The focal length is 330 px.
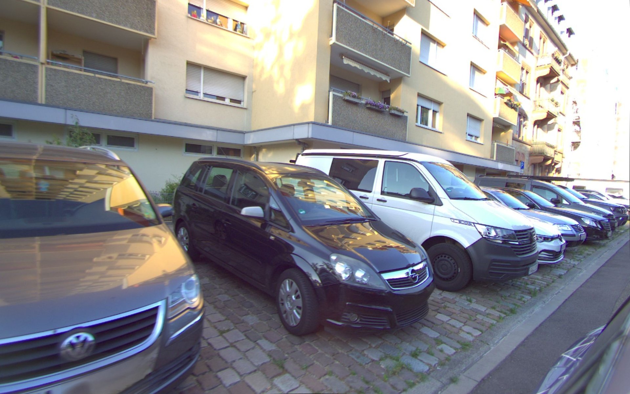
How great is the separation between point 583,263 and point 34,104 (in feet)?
45.6

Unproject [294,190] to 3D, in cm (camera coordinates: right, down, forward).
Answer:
(-26, -5, 523)

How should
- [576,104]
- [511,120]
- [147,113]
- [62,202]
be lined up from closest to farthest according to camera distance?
[62,202] < [147,113] < [511,120] < [576,104]

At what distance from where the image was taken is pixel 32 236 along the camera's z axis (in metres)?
2.03

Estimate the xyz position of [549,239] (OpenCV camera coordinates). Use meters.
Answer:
(4.49, 0.83, 6.12)

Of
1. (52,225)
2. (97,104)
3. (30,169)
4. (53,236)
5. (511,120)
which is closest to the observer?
(53,236)

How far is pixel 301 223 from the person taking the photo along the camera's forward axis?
10.7ft

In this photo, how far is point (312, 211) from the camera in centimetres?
379

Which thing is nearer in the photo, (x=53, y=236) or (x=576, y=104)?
(x=53, y=236)

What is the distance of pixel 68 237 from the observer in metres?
2.12

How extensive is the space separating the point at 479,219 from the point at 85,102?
10935 millimetres

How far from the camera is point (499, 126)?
23089 millimetres

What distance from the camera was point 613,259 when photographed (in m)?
7.55

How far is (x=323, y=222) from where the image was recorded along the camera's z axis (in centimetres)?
340

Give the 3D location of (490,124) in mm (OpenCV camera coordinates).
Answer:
(11007, -4029, 19928)

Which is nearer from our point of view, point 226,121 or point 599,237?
point 599,237

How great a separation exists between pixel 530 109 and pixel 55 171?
29.9 metres

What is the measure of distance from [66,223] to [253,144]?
10.7 meters

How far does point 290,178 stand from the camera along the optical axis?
4.15 m

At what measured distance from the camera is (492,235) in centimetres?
444

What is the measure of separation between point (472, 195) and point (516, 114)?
2100 cm

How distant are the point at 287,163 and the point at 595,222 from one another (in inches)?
363

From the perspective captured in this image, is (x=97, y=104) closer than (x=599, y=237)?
No
